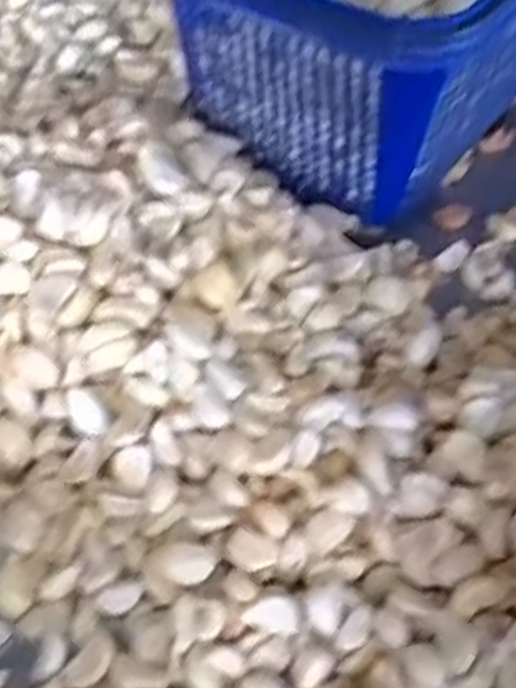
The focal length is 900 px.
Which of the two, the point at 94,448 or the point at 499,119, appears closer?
the point at 94,448

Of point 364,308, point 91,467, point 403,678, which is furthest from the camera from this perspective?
point 364,308

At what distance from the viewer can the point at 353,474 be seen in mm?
479

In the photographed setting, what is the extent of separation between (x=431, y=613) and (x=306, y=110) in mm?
326

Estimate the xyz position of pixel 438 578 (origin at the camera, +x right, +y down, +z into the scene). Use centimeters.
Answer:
(9.6, 12.5, 47.1)

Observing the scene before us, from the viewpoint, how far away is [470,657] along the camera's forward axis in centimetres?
43.5

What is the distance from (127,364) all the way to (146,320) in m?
0.03

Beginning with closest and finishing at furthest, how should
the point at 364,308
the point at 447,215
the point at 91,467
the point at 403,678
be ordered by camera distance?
the point at 403,678 < the point at 91,467 < the point at 364,308 < the point at 447,215

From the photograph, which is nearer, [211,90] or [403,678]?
[403,678]

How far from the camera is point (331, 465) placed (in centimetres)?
49.2

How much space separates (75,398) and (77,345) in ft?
0.10

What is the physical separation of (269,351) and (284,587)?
140 mm

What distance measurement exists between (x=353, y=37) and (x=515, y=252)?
0.21m

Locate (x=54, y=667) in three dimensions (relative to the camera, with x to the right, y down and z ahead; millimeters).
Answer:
(-101, 160, 426)

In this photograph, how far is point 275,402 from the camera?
0.49 metres

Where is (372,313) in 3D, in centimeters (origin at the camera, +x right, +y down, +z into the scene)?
(7.2, -1.8, 58.0)

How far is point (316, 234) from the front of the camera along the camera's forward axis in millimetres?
618

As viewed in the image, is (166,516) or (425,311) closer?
(166,516)

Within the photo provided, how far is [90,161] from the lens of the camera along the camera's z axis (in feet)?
1.84

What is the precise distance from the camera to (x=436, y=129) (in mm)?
620

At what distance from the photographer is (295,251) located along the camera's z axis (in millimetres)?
589

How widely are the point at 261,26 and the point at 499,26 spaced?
0.490 ft

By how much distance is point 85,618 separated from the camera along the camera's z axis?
451 mm
